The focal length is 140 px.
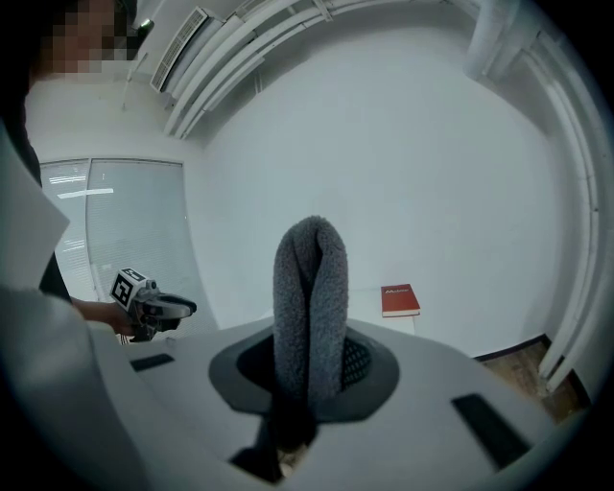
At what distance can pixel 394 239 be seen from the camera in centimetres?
74.5

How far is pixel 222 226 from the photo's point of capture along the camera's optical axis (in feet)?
4.765

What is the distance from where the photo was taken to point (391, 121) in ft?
2.050

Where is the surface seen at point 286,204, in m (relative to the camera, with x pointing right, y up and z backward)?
(-0.151, 0.282, -1.031)

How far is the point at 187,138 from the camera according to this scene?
131.2 centimetres

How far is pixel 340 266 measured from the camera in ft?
0.231

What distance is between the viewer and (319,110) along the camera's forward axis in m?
0.805

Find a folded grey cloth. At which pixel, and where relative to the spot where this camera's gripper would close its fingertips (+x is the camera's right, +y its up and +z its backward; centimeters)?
(309,288), offset (0.8, 3.1, 3.6)

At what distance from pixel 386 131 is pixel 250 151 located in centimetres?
108.8

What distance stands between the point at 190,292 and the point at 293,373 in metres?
1.848

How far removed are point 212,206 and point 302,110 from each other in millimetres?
1375

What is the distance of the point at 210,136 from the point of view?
1.432m

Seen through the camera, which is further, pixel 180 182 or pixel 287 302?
pixel 180 182

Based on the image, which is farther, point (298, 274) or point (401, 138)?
point (401, 138)

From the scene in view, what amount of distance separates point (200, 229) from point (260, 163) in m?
1.066

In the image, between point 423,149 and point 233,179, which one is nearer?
point 423,149

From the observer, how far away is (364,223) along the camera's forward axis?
817 millimetres

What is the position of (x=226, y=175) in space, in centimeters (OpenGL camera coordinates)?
(-83.4, 71.2, -131.5)
